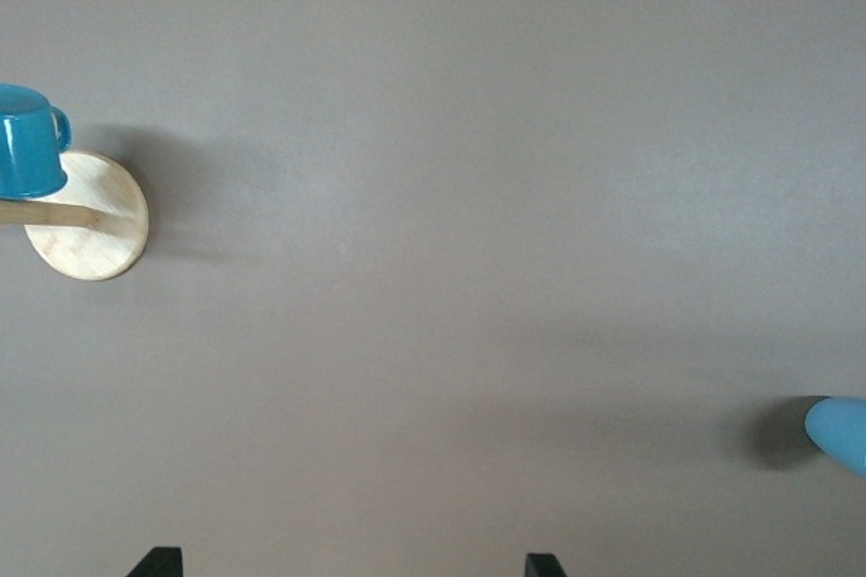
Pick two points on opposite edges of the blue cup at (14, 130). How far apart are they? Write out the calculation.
True span ≈ 8.8 cm
Edges: (14, 86), (14, 198)
Span in pixels = 198 - 86 = 112 px
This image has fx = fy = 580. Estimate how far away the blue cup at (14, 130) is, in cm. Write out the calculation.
Distance from the camera = focal length * true span / span in pixels = 580 * 8.8 / 112 = 45.6 cm
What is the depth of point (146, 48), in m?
0.571
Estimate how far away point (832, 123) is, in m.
0.555
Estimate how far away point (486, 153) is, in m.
0.577
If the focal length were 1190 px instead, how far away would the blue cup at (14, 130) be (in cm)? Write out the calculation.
Distance from the camera = focal length * true span / span in pixels = 1190 * 8.8 / 112 = 93.5 cm
